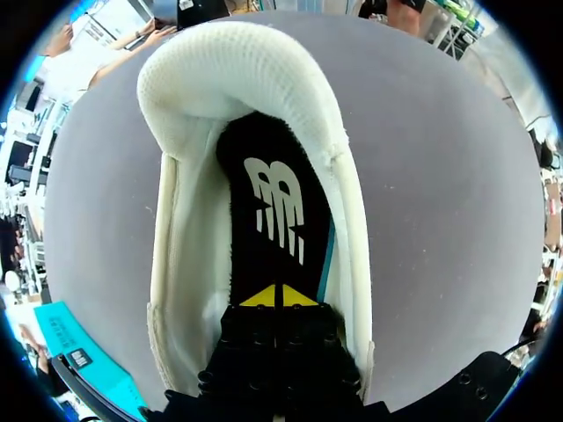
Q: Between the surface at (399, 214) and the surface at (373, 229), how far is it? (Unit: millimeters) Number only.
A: 28
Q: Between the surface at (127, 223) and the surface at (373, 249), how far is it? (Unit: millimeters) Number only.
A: 241
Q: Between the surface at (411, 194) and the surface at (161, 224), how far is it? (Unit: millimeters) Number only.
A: 171
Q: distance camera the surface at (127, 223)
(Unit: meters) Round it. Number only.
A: 0.15
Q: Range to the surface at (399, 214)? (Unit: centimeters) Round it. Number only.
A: 13
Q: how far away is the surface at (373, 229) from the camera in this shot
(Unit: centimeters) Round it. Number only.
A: 13
